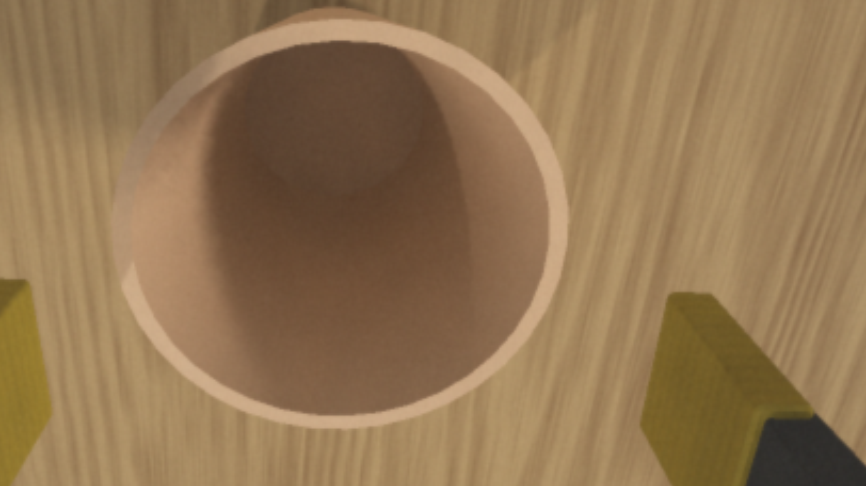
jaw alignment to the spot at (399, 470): right 1.6 centimetres, down 11.2 centimetres
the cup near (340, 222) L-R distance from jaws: left 0.3 centimetres
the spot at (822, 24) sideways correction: right 12.0 centimetres
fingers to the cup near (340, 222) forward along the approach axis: 7.9 centimetres
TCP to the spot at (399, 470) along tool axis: 9.9 centimetres
